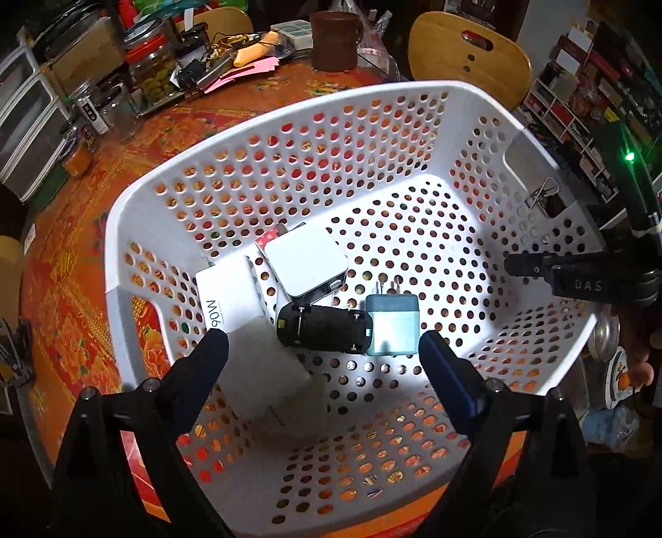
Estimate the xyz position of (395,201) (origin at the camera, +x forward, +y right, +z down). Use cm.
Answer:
(25.0, 7.4, -6.1)

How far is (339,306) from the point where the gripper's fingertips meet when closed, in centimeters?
8.3

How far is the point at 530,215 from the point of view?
0.173 m

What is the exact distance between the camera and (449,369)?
78 millimetres

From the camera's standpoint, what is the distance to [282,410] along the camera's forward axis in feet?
0.529

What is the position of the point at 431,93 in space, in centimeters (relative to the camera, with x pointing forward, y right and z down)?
(16.3, 8.9, -13.8)

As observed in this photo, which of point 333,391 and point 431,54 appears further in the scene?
point 431,54

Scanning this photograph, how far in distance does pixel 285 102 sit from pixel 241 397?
0.394 meters

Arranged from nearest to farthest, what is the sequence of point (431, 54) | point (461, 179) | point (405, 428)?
point (405, 428), point (461, 179), point (431, 54)

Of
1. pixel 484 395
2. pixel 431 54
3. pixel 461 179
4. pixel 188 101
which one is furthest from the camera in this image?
pixel 431 54

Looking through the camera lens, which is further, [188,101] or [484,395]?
[188,101]

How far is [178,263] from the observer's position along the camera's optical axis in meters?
0.181

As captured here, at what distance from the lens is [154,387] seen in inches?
2.48

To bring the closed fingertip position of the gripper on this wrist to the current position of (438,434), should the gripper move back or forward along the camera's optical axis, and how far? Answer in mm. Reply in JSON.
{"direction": "back", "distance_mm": 25}

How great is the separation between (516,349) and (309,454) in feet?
0.550

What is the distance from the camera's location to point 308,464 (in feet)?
0.415

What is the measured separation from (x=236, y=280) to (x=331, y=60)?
0.424m

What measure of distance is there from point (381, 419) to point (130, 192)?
23.6cm

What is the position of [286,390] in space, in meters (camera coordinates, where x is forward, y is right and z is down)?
(0.145, -0.023, 0.081)

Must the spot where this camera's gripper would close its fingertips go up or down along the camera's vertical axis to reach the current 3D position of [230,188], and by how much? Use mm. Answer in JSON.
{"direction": "up", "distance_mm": 88}

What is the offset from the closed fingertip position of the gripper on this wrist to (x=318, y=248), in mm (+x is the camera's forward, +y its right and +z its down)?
(44, -3, -44)

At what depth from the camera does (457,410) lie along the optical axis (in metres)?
0.066

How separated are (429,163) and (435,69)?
68.5 cm

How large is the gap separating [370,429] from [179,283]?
0.177 meters

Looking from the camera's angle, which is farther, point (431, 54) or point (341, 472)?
point (431, 54)

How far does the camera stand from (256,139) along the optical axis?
149 millimetres

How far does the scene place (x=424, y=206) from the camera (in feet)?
0.817
